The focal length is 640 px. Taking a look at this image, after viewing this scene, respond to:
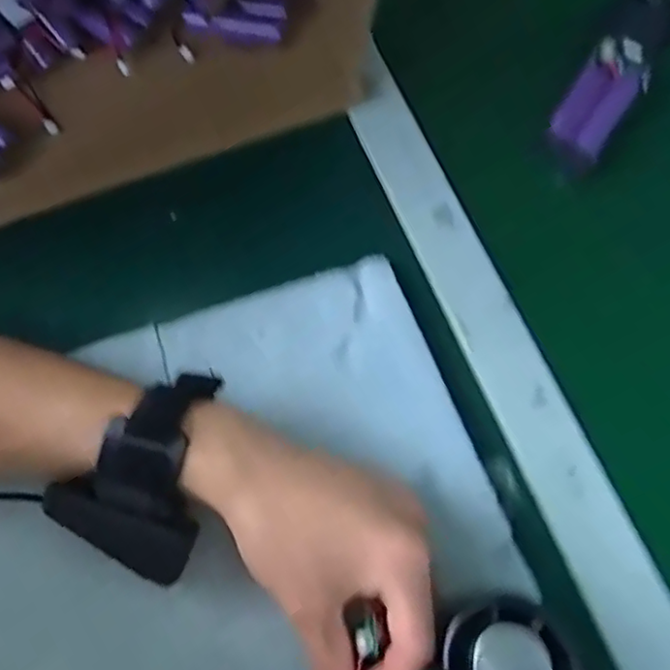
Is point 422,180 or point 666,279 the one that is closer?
point 422,180

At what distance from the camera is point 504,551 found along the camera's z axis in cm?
33.0

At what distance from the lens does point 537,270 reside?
977 mm

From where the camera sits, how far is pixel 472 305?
0.390 metres

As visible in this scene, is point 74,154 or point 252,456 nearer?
point 252,456

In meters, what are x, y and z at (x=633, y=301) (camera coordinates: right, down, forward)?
(0.408, -0.047, 0.919)

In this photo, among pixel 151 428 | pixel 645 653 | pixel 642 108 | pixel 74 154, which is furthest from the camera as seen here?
pixel 642 108

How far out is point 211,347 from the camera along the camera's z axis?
348 millimetres

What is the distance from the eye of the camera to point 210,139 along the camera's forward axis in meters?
0.400

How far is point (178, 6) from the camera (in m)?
0.415

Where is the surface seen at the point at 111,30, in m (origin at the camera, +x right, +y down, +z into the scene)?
(-0.148, -0.202, 0.409)

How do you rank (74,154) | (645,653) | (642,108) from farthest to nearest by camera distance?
(642,108)
(74,154)
(645,653)

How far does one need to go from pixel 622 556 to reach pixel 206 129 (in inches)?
13.61

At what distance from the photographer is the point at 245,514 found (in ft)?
0.857

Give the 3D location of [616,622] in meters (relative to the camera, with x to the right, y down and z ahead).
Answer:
(0.148, 0.153, 0.353)

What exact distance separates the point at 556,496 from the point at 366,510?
6.12 inches

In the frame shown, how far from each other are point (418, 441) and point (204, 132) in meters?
0.231

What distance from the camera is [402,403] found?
0.355 m

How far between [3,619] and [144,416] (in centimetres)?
14.3

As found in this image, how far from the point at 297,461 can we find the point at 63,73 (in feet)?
1.011

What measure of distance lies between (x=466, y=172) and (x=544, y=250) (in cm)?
16.8

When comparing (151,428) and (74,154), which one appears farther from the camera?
(74,154)

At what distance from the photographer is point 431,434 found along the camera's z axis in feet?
1.155
